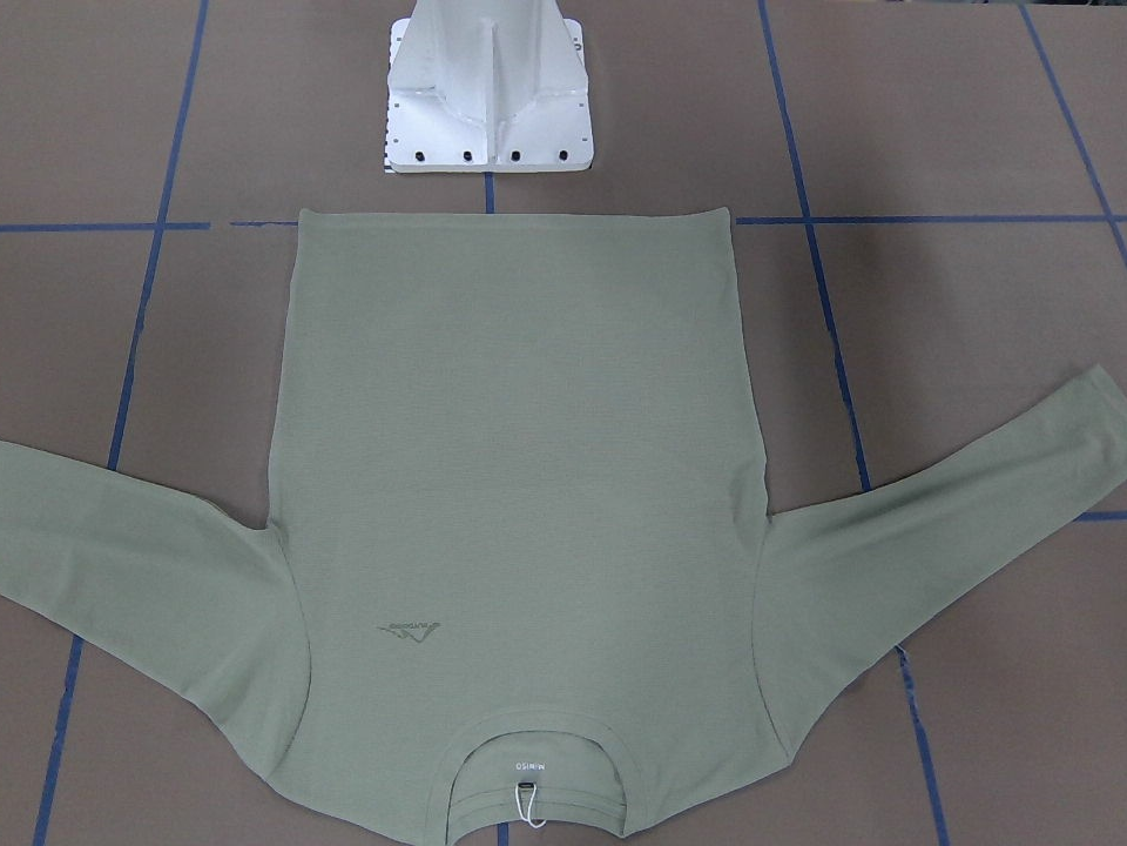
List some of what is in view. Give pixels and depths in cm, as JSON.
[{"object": "green long-sleeve shirt", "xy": [515, 578], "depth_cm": 81.4}, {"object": "white shirt tag string", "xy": [533, 792], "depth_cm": 72.6}]
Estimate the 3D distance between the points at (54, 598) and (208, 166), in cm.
54.7
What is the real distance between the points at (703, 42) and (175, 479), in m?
0.90
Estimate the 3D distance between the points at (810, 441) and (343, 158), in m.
0.67
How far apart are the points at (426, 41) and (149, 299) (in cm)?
45.1
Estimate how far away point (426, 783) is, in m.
0.73
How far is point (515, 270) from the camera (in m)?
0.97
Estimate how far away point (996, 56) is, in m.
1.17
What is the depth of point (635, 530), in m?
0.84
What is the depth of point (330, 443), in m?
0.87
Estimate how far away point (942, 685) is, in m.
0.79
